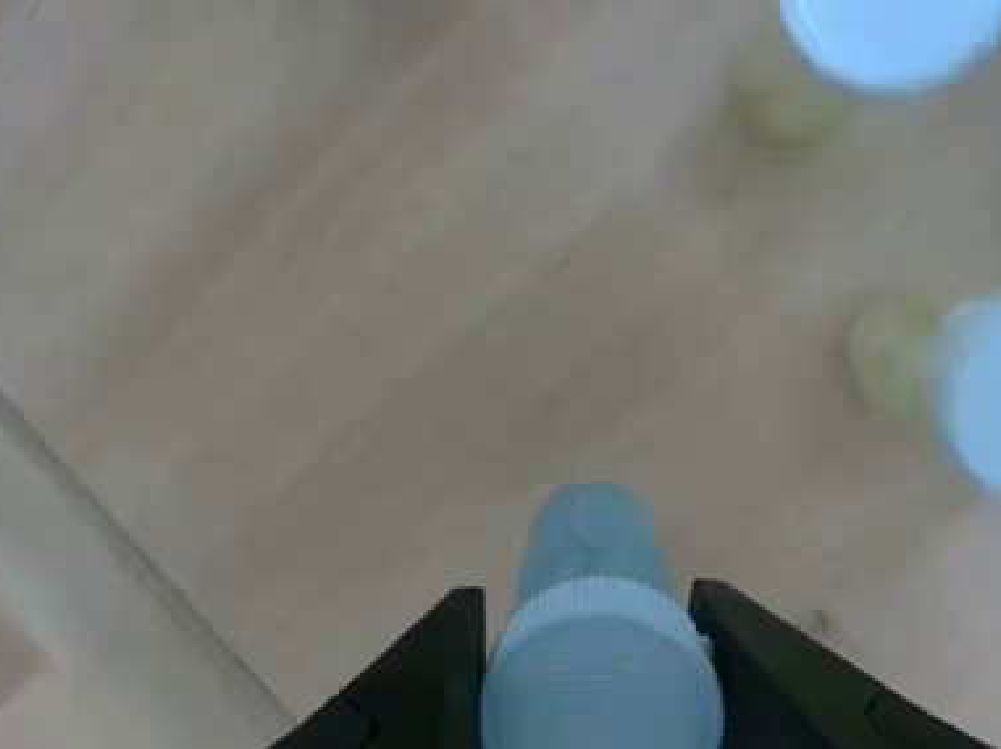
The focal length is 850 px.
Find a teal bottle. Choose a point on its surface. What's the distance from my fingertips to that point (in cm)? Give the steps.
Where the fingertips would meet: pixel (583, 618), depth ≈ 10.9 cm
Teal bottle: pixel (595, 668), depth ≈ 8.3 cm
Forward = object depth − fingertip depth = 8.3 − 10.9 = -2.6 cm
Right of the fingertips ≈ -0.1 cm
Down from the fingertips ≈ 0.1 cm
Straight-line distance = √(forward² + right² + down²) = √((-2.6)² + (-0.1)² + 0.1²) = 2.6 cm
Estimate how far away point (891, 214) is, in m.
0.150
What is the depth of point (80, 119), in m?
0.168
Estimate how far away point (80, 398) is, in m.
0.183
